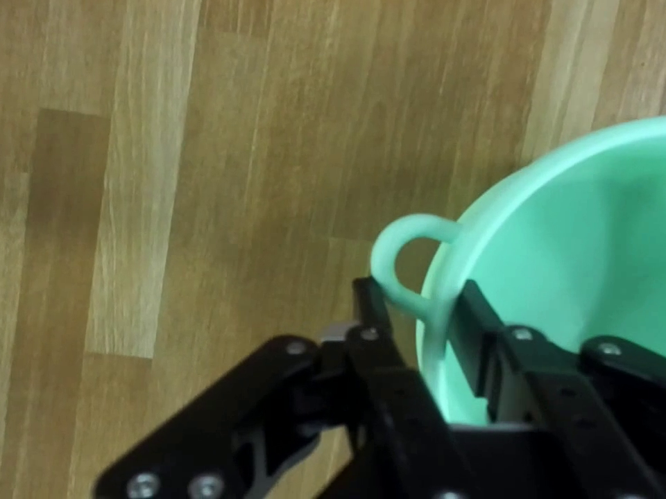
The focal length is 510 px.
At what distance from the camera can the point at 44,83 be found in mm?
192

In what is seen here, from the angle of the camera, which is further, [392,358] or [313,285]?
[313,285]

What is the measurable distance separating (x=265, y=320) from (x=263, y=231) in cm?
3.7

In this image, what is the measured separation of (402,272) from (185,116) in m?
0.11

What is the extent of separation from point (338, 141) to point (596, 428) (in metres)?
0.15

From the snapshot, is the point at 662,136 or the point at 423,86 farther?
the point at 423,86

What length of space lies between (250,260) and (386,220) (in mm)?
59

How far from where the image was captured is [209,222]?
20.4cm

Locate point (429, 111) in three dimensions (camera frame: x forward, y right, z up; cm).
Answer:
(20.8, 3.9, 5.6)

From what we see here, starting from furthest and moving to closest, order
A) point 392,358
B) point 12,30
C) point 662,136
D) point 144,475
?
point 12,30 → point 662,136 → point 392,358 → point 144,475

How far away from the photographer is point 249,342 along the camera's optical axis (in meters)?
0.21

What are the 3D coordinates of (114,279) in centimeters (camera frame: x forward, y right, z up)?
(20.3, -8.8, -1.2)

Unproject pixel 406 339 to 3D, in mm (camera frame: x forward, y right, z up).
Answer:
(219, 32, -39)

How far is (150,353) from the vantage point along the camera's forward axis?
8.19 inches

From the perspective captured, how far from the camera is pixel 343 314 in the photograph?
215 millimetres

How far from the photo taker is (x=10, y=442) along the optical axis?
0.678 ft

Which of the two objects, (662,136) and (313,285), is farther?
(313,285)

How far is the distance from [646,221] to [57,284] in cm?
24.0

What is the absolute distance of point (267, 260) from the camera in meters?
0.21

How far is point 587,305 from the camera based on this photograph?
219mm

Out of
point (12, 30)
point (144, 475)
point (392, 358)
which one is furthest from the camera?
point (12, 30)

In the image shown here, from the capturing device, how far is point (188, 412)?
0.318 ft
